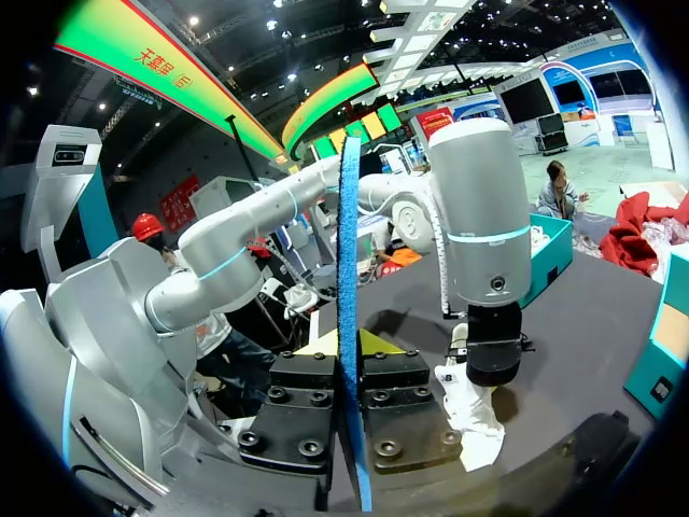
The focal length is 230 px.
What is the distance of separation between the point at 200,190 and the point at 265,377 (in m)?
4.77

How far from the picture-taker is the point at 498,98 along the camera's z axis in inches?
210.01

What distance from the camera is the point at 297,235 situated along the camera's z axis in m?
6.56

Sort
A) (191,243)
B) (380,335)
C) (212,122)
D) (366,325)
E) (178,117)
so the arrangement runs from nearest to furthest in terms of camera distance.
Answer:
(191,243), (380,335), (366,325), (178,117), (212,122)

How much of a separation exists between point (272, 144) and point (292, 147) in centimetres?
73.0

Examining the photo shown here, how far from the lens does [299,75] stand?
5782 mm

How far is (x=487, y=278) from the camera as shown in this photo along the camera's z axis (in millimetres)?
193

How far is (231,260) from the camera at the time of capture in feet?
1.25

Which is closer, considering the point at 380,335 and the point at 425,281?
the point at 380,335

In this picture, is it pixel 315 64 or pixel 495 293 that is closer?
pixel 495 293

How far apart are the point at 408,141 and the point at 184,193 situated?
8.14 metres

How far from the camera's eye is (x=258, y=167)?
7372 mm

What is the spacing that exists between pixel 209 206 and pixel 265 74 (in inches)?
172.97

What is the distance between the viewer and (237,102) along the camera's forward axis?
5.31m

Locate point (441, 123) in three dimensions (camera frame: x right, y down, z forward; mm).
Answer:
(3511, -4639, 7021)

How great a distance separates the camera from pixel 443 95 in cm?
720.6

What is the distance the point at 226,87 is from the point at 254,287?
23.942ft

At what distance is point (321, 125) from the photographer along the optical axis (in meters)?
7.76

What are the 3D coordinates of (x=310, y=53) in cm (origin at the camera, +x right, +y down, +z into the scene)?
(-109.0, -581.7, 488.8)

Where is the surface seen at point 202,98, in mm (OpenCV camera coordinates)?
(-3959, -4116, 4310)

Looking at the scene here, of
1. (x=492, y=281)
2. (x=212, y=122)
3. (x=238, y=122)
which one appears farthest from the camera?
(x=238, y=122)

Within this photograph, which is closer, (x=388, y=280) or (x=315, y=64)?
(x=388, y=280)

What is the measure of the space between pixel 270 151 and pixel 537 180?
7.99m
